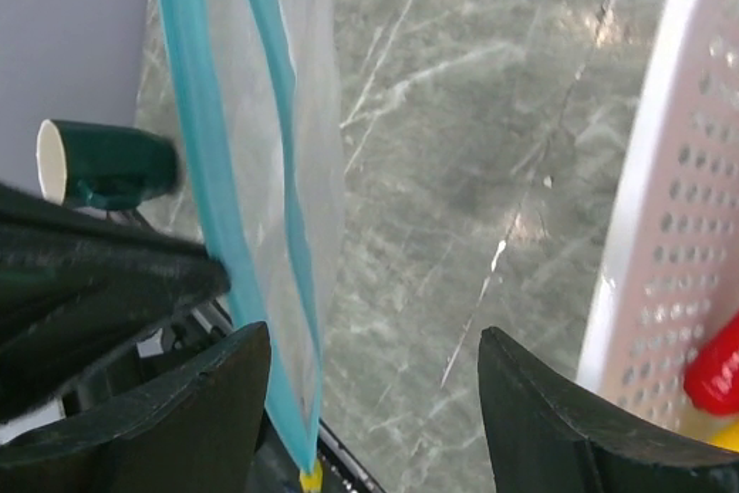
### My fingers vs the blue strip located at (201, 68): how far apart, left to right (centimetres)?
Left: 4.5cm

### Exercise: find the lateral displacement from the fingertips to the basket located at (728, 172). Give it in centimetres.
Right: 13.1cm

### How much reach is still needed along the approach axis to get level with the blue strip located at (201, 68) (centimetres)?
5.2cm

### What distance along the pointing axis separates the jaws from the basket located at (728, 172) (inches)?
3.1in

